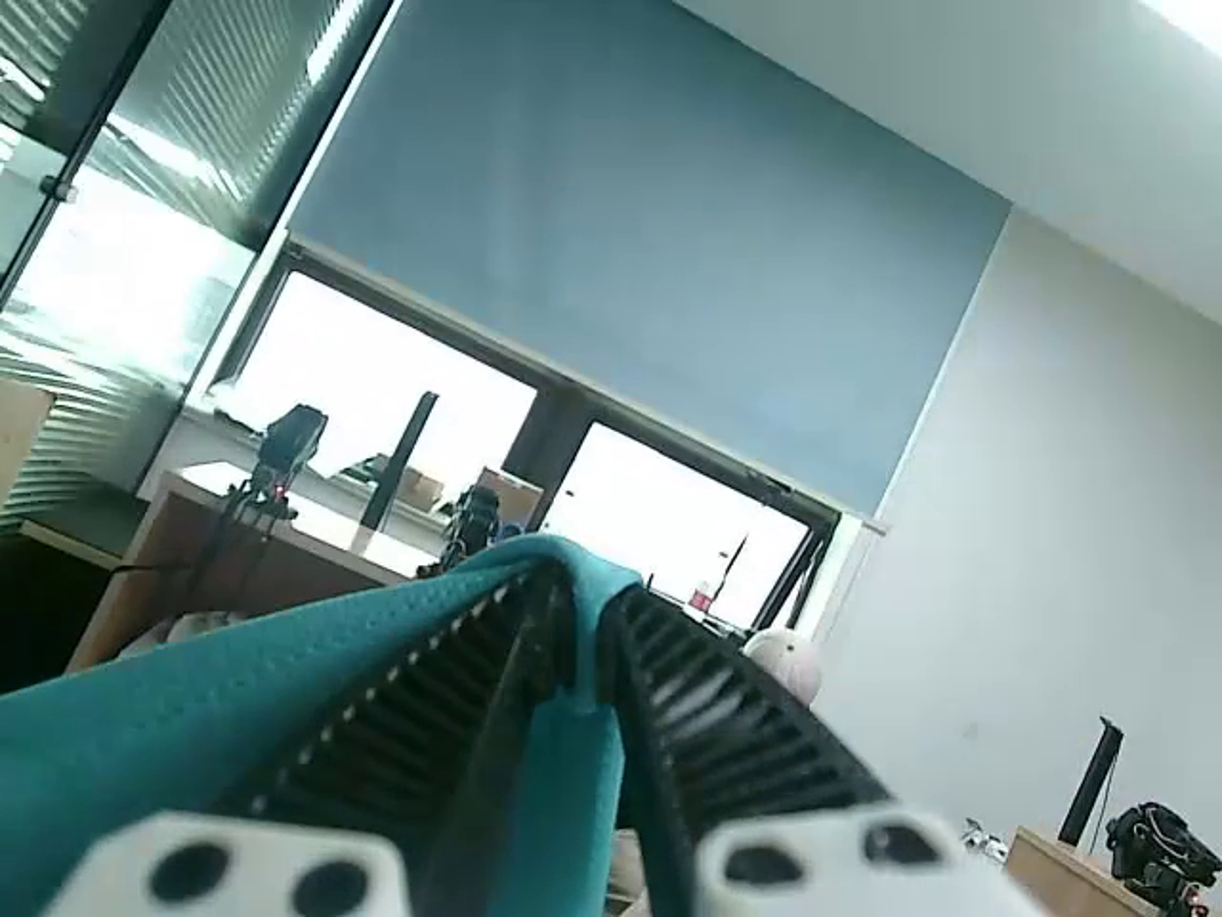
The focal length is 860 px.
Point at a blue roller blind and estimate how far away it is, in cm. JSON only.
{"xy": [631, 251], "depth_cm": 243.9}
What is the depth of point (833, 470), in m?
2.551
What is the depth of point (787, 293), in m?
2.514
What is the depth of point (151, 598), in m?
1.813
